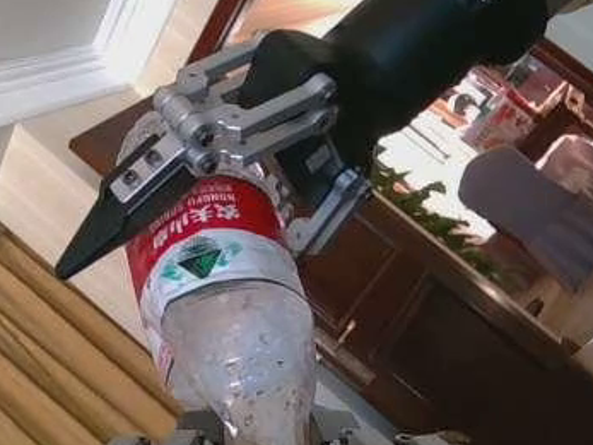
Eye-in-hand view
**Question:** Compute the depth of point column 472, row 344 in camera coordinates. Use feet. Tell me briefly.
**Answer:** 7.9 ft.

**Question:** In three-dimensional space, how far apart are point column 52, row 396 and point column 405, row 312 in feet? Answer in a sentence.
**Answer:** It's about 4.6 ft.

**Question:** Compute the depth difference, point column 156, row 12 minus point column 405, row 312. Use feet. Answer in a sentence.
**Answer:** Point column 156, row 12 is farther by 1.5 ft.

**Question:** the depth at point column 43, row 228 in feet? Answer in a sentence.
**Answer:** The depth is 8.0 ft.

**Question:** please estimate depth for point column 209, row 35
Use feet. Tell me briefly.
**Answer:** Somewhere near 9.0 ft.

